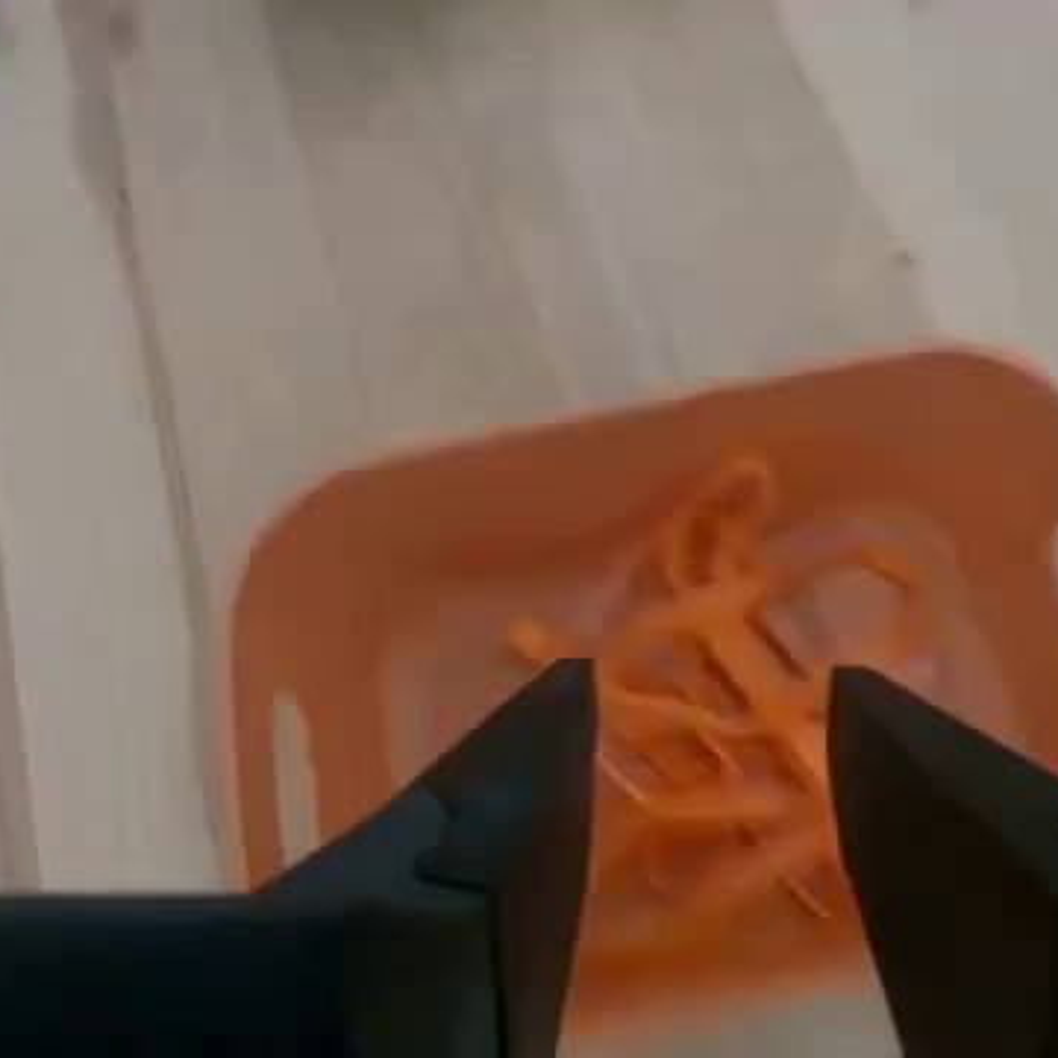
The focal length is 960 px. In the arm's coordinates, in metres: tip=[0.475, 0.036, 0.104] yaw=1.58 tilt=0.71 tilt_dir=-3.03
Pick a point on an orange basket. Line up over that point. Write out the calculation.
Orange basket: pixel (936, 456)
Spot straight below the gripper: (721, 775)
Error right in the picture ~ 0.045 m
Error up in the picture ~ 0.061 m
Picture right, in the arm's axes = (cos(yaw), sin(yaw)) = (cos(1.58), sin(1.58)) = (-0.009, 1.000)
Picture up, in the arm's axes = (-sin(yaw), cos(yaw)) = (-1.000, -0.009)
Move = error right * picture right + error up * picture up = 0.045 * (-0.009, 1.000) + 0.061 * (-1.000, -0.009) = (-0.061, 0.044) m
Target = tip + move = (0.475, 0.036) + (-0.061, 0.044) = (0.414, 0.080) m
Distance to move = sqrt((-0.061)**2 + 0.044**2) = 0.075 m
Lined up before the move (within 0.02 m)? 0.075 >= 0.02, so no
